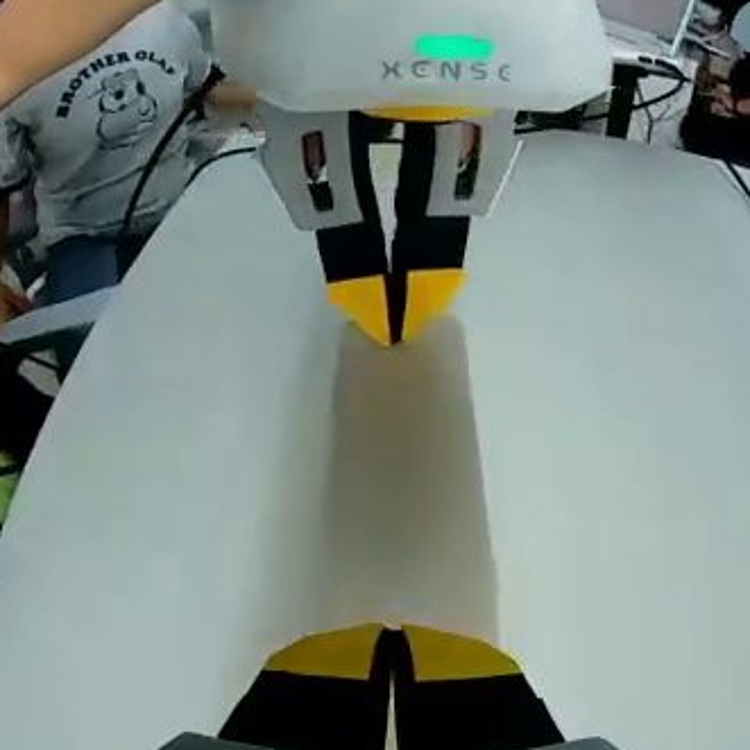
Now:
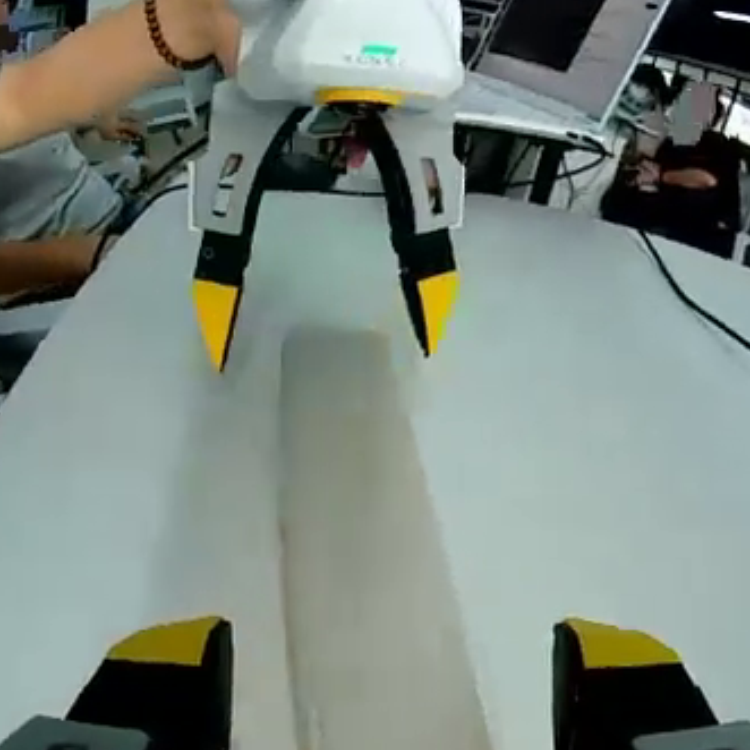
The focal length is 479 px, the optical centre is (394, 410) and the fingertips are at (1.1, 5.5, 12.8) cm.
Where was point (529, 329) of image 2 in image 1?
[613, 290]
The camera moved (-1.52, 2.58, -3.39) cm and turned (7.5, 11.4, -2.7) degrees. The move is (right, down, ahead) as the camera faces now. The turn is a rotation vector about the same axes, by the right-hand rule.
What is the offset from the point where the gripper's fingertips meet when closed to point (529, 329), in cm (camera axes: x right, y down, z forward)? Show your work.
In image 1: (613, 290)
Lens distortion: too large to triangulate
Depth by eye ~ 33.9 cm
Right of the camera ~ 9.9 cm
Down from the camera ~ -5.9 cm
From the fingertips = (right, down, depth) - fingertips = (9.9, -5.9, 33.9) - (1.1, 5.5, 12.8) = (8.8, -11.4, 21.1) cm
Between the fingers? no
